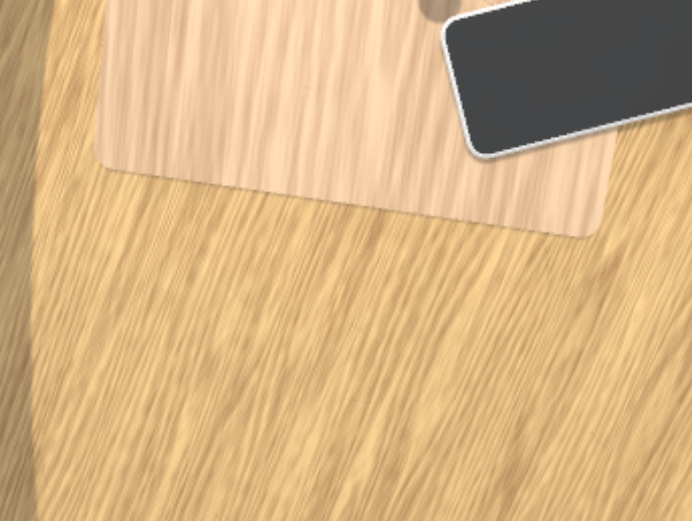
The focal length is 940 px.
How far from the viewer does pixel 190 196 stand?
489 millimetres

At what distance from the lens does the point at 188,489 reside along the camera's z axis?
521mm

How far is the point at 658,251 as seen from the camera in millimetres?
472

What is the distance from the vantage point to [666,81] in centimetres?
44.5

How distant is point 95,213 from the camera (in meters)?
0.495

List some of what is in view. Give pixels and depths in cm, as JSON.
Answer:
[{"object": "phone", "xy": [600, 53], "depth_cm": 44.5}]

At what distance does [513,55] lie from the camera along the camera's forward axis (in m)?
0.449

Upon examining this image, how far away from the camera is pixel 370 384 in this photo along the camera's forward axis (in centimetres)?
50.0

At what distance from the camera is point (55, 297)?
0.506 m
